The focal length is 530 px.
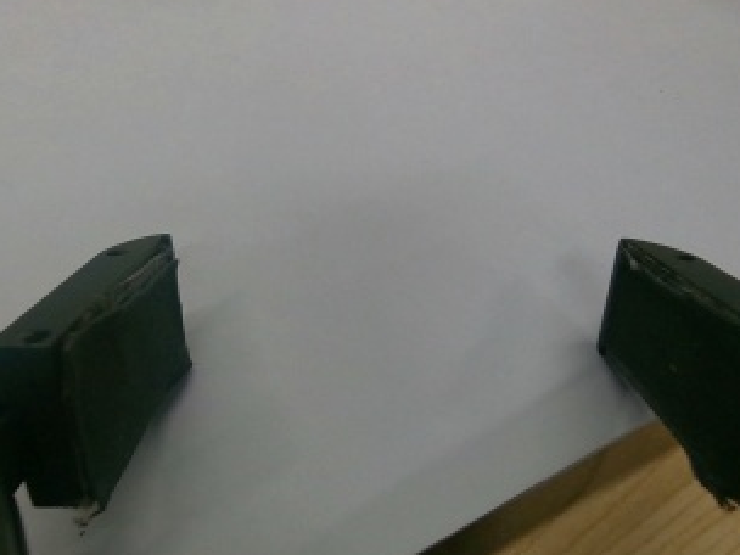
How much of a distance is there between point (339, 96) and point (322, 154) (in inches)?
0.92

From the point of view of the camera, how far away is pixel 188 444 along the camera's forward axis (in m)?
0.091

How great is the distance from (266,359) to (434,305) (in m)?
0.035

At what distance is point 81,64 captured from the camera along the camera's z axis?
5.87 inches

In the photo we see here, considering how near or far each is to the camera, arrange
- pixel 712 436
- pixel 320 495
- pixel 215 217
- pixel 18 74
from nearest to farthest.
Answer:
pixel 712 436, pixel 320 495, pixel 215 217, pixel 18 74

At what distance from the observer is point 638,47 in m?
0.163

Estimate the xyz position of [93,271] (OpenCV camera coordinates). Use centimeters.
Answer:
(-4.0, -0.1, 7.5)

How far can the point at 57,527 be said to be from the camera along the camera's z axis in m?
0.080

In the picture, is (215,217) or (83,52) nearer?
(215,217)

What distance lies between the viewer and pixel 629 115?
0.475 ft

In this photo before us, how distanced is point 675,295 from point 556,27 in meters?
0.127

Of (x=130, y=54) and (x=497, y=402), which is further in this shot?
(x=130, y=54)

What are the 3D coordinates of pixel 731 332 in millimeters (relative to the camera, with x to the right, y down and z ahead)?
(43, 7, 63)

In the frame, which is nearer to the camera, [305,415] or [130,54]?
[305,415]

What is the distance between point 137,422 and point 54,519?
2.4 centimetres

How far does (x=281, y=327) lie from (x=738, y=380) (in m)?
0.074

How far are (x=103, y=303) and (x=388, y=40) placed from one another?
4.97 inches

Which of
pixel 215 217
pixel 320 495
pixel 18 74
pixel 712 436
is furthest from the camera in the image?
pixel 18 74

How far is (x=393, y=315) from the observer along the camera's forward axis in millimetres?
107

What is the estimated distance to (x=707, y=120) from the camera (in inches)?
5.69

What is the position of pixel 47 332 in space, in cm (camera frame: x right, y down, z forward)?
(-3.7, 0.6, 5.9)

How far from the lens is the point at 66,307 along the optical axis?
0.064m

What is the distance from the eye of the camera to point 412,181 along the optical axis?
0.128 m
